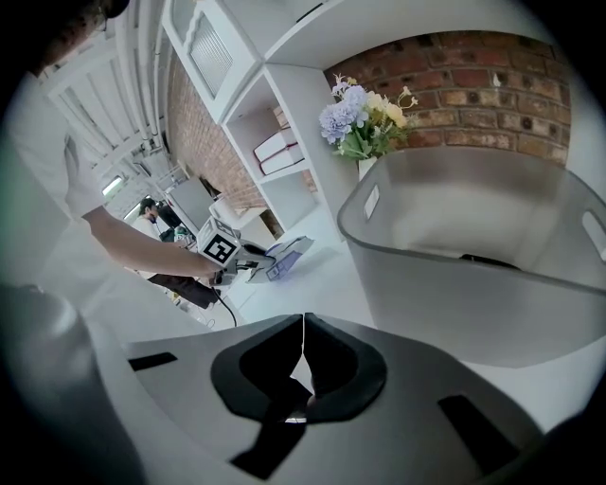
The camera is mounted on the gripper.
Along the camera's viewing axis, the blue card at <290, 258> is 38.5 centimeters out.
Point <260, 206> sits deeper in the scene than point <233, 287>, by 82.6 centimeters.
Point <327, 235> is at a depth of 49.7 centimeters.
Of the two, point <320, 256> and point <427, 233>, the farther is point <320, 256>.
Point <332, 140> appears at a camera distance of 27.2 centimeters.
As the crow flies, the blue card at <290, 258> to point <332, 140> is 30.5 centimeters.
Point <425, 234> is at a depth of 27.7 centimeters.
